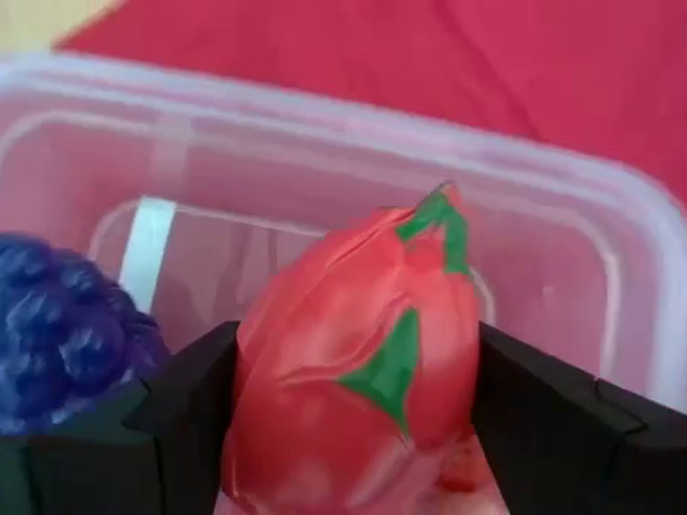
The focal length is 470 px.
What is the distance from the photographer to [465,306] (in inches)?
3.47

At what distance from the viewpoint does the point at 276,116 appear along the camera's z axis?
0.333 ft

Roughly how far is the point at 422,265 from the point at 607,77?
0.394ft

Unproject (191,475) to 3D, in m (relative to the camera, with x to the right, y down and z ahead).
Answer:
(-0.023, 0.033, 0.069)

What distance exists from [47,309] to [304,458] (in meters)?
0.057

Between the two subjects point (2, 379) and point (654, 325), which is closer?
point (2, 379)

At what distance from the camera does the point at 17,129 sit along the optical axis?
103mm

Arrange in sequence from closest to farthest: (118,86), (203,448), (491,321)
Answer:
(203,448)
(118,86)
(491,321)

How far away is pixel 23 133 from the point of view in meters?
0.105

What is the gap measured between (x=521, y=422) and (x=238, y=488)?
5.1 centimetres

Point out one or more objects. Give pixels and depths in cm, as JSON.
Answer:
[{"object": "tupperware", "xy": [646, 272], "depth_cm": 10.7}]

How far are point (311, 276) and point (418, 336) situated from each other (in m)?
0.021

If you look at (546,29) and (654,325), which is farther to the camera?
(546,29)

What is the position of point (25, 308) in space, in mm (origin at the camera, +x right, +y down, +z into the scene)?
(-62, 10, 84)

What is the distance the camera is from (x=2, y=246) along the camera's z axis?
0.088 m

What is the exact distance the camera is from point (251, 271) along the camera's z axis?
0.145 metres

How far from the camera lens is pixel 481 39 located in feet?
0.518

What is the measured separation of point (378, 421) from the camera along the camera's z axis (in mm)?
78
